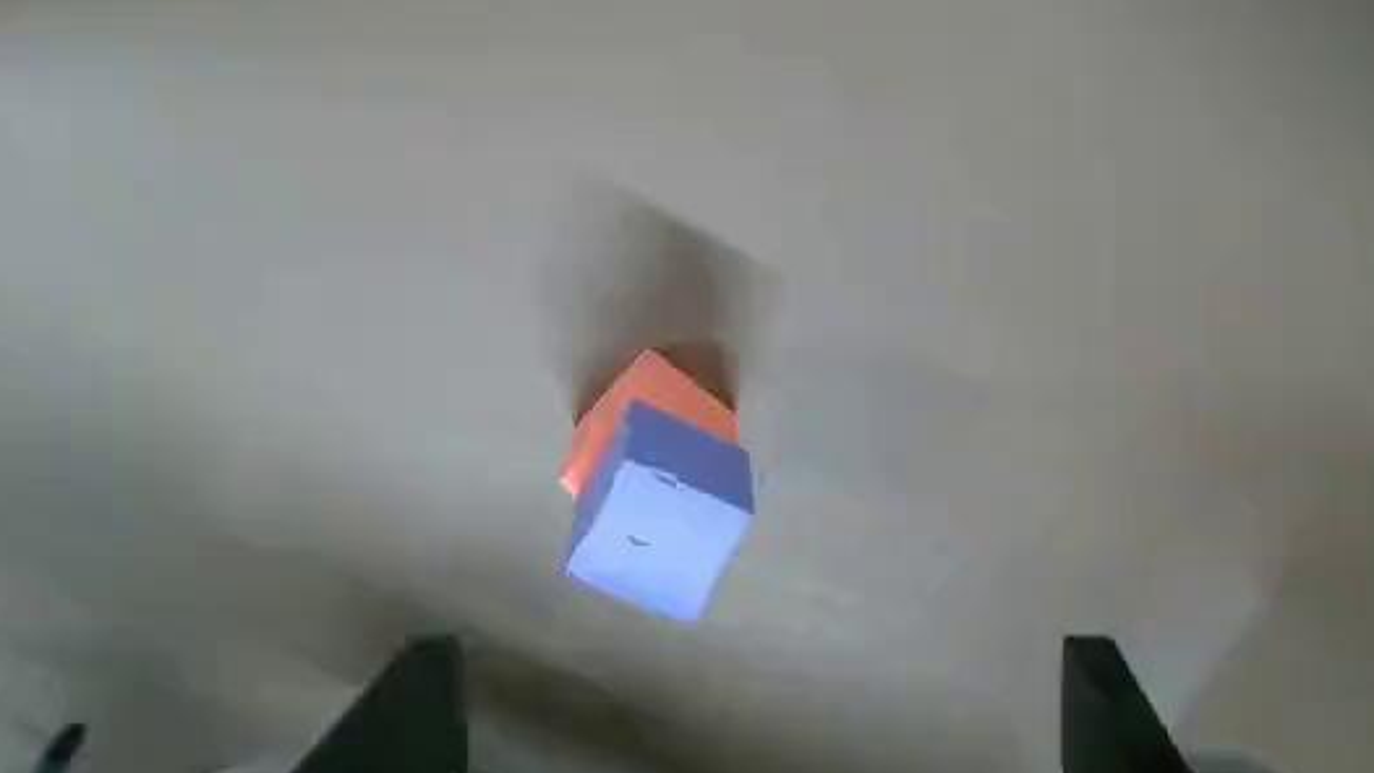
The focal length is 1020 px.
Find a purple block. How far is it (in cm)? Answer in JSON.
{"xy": [659, 507], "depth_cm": 40.9}
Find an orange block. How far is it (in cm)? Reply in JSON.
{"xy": [643, 403], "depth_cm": 45.8}
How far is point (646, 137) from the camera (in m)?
0.485
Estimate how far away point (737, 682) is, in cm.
58.4
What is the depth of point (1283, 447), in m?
0.579
